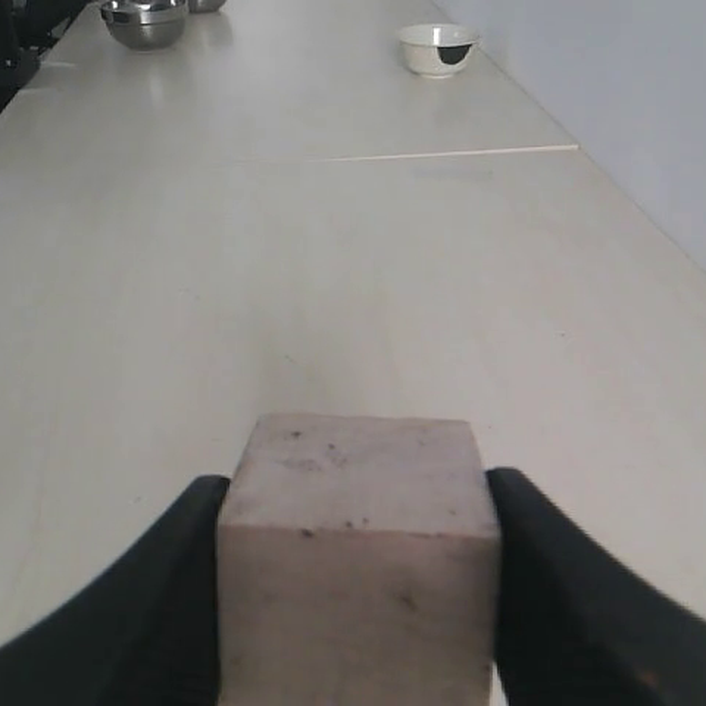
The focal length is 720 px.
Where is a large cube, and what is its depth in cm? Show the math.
Pixel: (361, 537)
Opposite edges: (218, 560), (497, 560)
Apparent size = 497 - 218 = 279 px
True size ~ 3.8 cm
Depth = focal length * true size / apparent size = 720 * 3.8 / 279 = 9.8 cm
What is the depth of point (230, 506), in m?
0.10
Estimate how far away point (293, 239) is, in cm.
66.6
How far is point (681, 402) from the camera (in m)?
0.49
